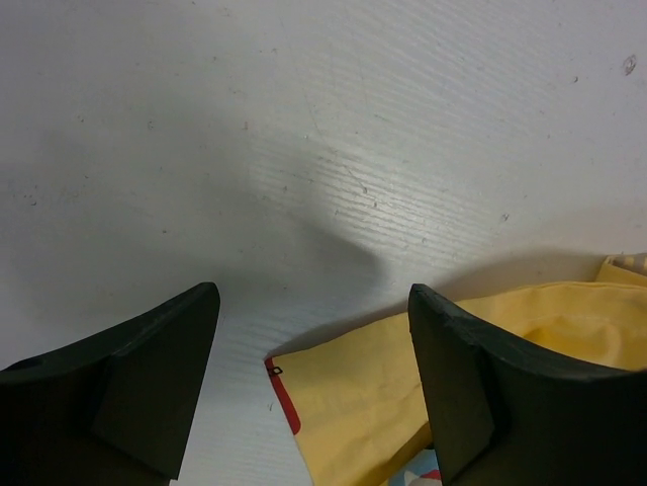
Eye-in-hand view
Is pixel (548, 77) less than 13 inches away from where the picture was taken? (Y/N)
Y

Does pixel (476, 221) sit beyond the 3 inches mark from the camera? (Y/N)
Y

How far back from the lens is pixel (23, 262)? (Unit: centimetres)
Estimated at 12.9 centimetres.

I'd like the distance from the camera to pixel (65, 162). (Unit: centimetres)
12.5 centimetres, roughly.

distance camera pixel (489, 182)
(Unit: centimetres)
I'd say 16.0 centimetres.

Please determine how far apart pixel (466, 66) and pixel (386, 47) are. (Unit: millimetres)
approx 32 millimetres

